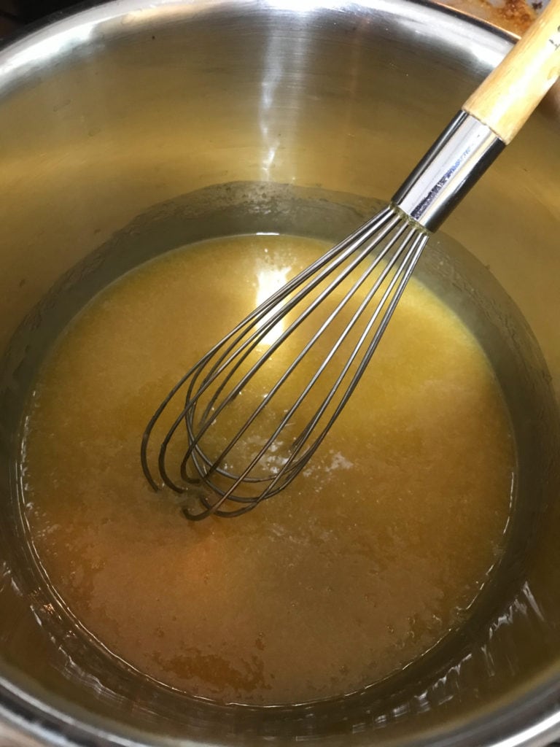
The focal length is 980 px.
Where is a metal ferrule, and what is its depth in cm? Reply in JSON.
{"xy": [448, 170], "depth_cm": 29.4}
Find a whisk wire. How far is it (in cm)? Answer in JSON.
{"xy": [251, 341], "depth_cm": 34.7}
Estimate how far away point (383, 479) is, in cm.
39.0
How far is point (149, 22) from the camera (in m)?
0.34
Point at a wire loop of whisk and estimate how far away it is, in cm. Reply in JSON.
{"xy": [280, 404], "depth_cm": 40.4}
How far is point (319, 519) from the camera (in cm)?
38.1
